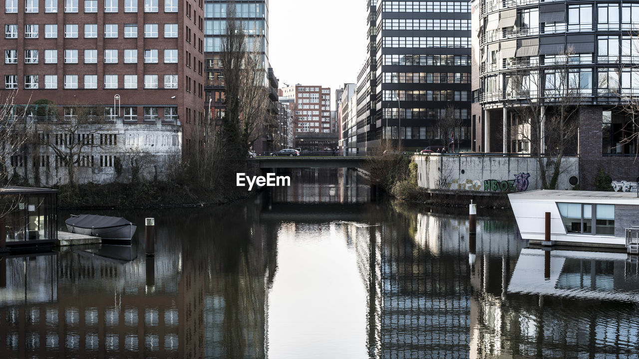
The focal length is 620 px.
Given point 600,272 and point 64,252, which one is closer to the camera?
point 600,272

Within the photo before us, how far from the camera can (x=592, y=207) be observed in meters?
30.8

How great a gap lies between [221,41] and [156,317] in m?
55.8

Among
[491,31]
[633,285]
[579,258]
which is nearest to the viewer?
[633,285]

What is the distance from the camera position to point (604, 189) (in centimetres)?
5225

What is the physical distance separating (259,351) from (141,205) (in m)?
41.4

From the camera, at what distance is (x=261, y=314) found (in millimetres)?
19938

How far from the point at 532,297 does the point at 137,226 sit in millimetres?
28017

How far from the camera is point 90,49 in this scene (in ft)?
222

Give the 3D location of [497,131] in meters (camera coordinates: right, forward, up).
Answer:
(19.83, 69.56, 5.37)

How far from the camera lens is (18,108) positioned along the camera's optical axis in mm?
60781

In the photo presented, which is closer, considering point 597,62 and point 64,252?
point 64,252

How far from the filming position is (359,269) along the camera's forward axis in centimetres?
2764

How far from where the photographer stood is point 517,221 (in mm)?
33188

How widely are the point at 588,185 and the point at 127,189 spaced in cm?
4090

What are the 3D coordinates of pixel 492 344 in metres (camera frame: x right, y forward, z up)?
(4.71, 17.00, -4.49)

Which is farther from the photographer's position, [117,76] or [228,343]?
[117,76]

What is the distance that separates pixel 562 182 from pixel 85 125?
140 feet

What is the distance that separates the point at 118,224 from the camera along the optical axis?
34.2 metres

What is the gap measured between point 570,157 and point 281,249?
3270cm

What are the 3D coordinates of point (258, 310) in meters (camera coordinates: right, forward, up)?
(-1.98, 20.39, -4.28)

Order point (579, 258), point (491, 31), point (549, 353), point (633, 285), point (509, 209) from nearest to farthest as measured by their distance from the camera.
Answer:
point (549, 353)
point (633, 285)
point (579, 258)
point (509, 209)
point (491, 31)

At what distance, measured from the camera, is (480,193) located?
183 feet
